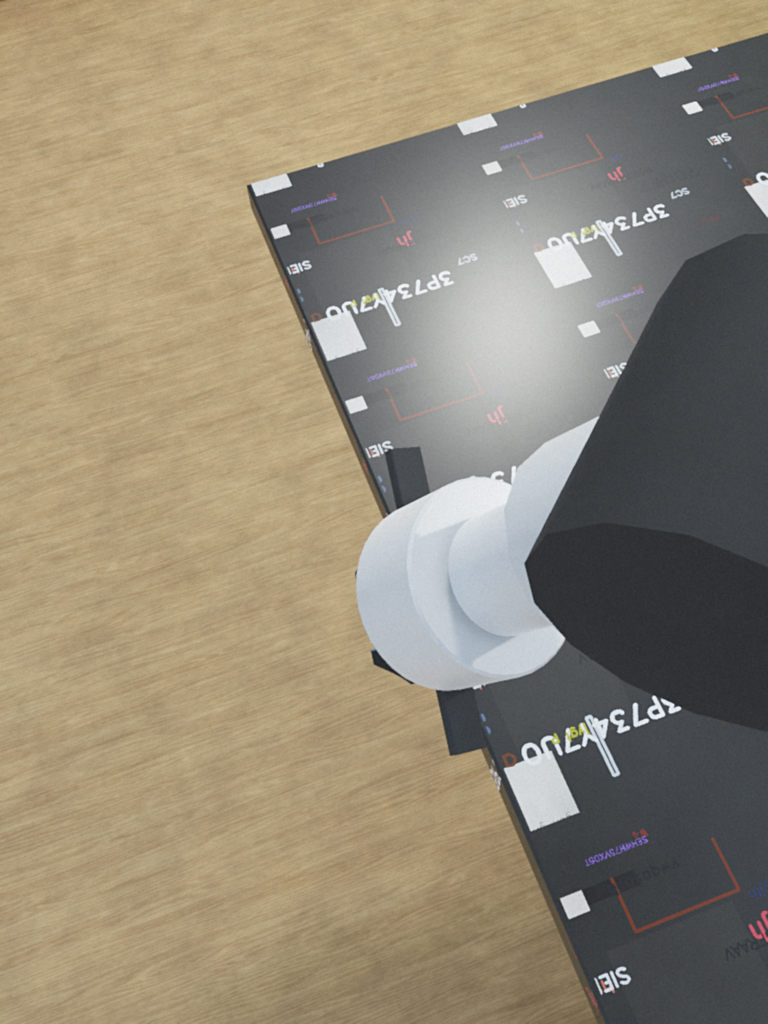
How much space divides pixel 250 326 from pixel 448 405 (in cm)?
111.2

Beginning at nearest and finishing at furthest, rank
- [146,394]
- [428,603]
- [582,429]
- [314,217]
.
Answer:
[582,429] → [428,603] → [314,217] → [146,394]

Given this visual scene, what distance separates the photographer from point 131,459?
5.444 feet

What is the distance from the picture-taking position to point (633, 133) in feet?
2.78

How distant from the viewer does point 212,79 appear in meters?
2.09

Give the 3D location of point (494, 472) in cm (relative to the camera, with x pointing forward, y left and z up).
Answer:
(69.7, -7.1, 2.5)

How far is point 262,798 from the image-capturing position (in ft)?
4.55

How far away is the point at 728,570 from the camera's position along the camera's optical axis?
0.828 feet

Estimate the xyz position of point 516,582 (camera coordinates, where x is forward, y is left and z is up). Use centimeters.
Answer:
(36.7, -4.5, -2.4)

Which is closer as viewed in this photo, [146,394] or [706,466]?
[706,466]

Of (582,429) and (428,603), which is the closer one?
(582,429)

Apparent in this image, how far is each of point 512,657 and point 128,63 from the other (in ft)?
6.68

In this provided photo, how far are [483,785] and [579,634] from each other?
111.2 centimetres

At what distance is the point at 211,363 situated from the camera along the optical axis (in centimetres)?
174.5

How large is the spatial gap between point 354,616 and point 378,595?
43.46 inches

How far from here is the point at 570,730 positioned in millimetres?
609

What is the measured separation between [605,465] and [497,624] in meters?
0.12

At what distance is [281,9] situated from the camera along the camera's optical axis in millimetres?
2190

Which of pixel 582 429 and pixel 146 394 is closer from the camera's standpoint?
pixel 582 429

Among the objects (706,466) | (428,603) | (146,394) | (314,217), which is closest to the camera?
(706,466)

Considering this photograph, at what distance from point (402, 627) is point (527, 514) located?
0.281ft

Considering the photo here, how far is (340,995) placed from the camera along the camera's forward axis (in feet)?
4.16

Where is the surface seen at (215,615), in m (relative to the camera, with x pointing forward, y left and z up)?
(1.521, 0.236, -0.145)
